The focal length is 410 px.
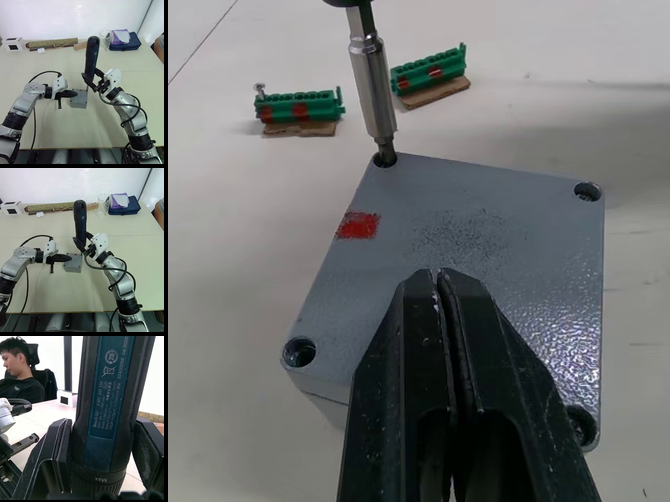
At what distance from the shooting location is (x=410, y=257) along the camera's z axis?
0.364 feet

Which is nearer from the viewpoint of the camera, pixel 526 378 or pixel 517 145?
pixel 526 378

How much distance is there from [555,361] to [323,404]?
65 mm

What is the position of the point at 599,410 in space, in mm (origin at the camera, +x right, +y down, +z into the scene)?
(37, 33, 87)

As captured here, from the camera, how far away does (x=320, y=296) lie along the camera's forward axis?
0.342 feet

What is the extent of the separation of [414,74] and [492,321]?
181 mm

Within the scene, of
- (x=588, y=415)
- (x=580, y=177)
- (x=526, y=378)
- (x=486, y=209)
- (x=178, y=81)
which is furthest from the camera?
(x=178, y=81)

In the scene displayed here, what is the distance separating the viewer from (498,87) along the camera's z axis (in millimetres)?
234

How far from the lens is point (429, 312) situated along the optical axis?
2.83 inches

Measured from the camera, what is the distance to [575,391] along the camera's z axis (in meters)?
0.091

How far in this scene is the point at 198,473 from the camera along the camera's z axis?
11.8 centimetres

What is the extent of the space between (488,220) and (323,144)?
124 mm

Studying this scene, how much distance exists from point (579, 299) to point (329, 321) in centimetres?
6.2

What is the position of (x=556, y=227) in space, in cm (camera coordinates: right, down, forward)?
(3.8, -0.7, 11.7)

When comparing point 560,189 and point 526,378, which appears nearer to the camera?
point 526,378

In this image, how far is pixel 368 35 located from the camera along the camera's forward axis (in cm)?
9.7

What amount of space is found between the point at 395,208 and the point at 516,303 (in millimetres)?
44

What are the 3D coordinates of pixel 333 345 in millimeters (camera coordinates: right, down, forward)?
(-20, 22, 97)

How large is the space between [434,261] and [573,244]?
0.038 m

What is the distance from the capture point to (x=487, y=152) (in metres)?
0.201

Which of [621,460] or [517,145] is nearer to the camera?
[621,460]

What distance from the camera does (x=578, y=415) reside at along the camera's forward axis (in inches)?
3.52

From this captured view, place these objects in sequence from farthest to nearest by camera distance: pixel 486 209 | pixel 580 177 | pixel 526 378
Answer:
pixel 580 177 → pixel 486 209 → pixel 526 378
